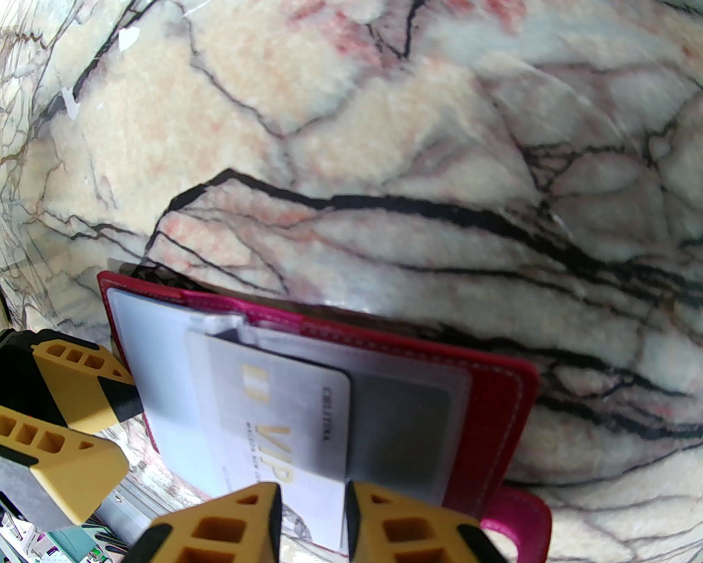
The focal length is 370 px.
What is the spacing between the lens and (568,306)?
0.061 meters

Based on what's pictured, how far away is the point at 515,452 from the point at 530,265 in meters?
0.048

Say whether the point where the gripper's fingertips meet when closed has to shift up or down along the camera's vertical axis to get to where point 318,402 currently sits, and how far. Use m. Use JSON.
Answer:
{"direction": "up", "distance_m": 0.019}

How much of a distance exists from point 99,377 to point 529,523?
177 mm

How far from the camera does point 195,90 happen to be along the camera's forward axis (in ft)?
0.294

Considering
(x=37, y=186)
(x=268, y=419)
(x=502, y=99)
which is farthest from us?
(x=37, y=186)

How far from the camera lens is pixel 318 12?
2.60 inches

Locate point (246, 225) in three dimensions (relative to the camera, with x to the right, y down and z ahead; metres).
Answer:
(-0.018, -0.016, 0.095)

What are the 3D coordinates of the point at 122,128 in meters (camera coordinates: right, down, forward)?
(-0.071, -0.057, 0.111)

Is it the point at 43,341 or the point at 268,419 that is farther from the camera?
the point at 43,341

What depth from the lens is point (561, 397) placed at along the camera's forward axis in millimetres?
66

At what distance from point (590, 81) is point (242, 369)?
110 mm

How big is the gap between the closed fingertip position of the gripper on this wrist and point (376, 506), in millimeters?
22

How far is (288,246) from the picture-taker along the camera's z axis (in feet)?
0.297

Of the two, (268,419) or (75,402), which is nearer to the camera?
(268,419)

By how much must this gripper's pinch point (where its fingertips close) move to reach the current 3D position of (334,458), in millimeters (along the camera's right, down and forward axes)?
(3, -1, 4)

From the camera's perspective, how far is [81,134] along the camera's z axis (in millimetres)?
128

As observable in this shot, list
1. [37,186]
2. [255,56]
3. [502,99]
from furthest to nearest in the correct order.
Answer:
1. [37,186]
2. [255,56]
3. [502,99]

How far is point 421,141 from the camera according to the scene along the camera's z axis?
6.7 cm

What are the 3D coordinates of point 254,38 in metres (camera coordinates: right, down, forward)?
(-0.016, -0.062, 0.076)

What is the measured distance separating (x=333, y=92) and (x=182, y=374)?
9.8 cm

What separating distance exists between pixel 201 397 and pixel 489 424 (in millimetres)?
90

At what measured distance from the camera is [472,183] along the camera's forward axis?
6.4cm

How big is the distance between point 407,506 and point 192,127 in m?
0.113

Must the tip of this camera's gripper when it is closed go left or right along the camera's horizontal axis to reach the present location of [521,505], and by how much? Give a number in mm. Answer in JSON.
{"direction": "right", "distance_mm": 53}

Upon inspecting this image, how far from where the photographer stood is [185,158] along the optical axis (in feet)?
0.325

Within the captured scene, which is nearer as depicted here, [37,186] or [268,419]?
[268,419]
